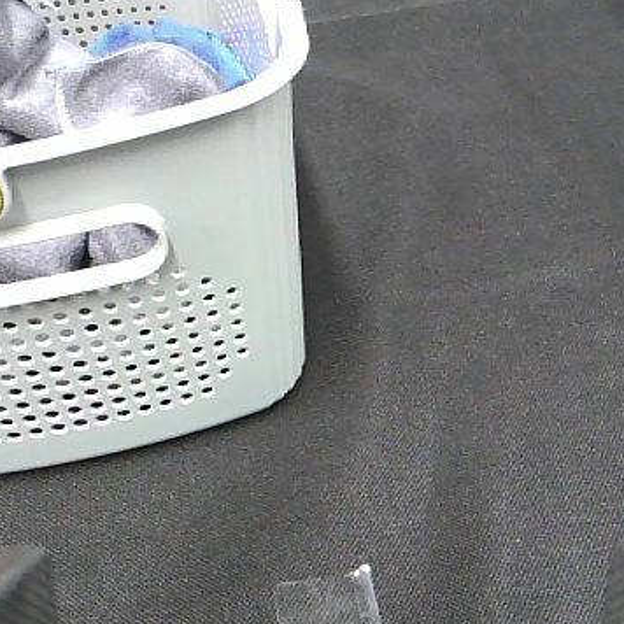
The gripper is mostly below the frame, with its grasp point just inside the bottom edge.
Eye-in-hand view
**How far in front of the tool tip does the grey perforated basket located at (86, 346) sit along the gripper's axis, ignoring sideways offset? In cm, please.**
25.2 centimetres

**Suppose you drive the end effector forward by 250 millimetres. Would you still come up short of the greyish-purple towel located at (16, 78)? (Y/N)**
Y

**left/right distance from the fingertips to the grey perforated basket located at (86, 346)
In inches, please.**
3.9 inches to the left

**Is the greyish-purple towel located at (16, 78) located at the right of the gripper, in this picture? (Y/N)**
N

